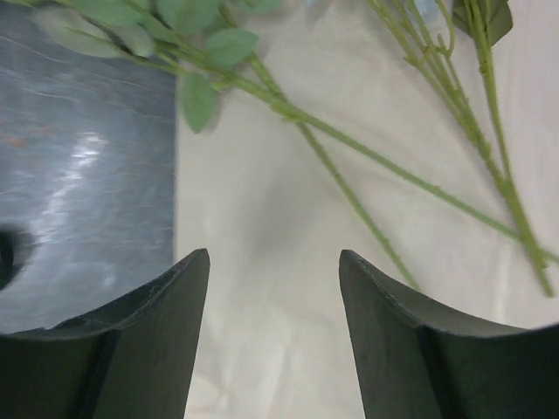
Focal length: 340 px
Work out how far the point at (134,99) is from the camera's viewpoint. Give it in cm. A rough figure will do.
22 centimeters from the camera.
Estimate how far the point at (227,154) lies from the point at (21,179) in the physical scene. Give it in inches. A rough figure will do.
I'd say 5 inches.
